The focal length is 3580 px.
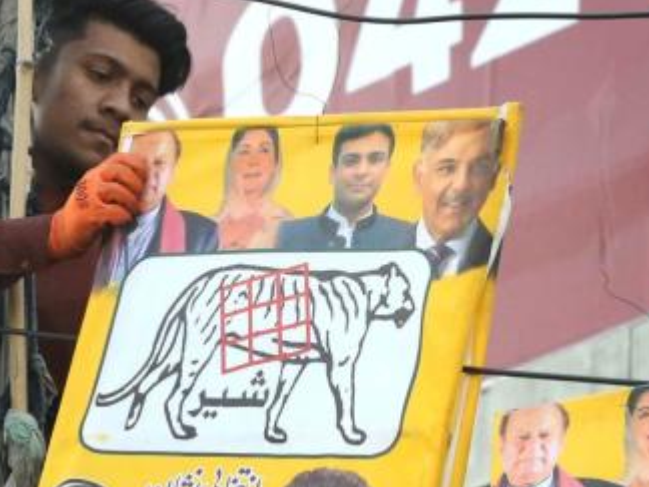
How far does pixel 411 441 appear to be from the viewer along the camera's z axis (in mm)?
8814

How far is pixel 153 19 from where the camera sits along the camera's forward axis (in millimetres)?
10057

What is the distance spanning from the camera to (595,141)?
12718 mm

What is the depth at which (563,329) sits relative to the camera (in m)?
12.6

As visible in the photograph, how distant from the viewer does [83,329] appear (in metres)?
9.21

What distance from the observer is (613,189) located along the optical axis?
12.6 m

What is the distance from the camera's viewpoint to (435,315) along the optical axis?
8991 mm

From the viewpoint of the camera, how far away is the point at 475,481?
12.8m

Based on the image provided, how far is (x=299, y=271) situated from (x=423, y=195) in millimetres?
373

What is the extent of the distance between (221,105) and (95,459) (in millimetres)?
5167

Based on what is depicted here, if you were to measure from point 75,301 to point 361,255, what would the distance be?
905mm

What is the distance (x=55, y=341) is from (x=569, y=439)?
1421 millimetres

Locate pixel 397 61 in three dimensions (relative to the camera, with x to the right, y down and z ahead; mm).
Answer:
(274, -684, 13488)

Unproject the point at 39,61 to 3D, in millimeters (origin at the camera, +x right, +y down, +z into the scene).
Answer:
(-791, -505, 9916)

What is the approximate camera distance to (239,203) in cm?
931

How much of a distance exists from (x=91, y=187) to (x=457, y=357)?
107 centimetres

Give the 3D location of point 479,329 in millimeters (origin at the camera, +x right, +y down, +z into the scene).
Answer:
(393, 218, 9080)

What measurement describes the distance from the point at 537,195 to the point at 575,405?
3.13 metres
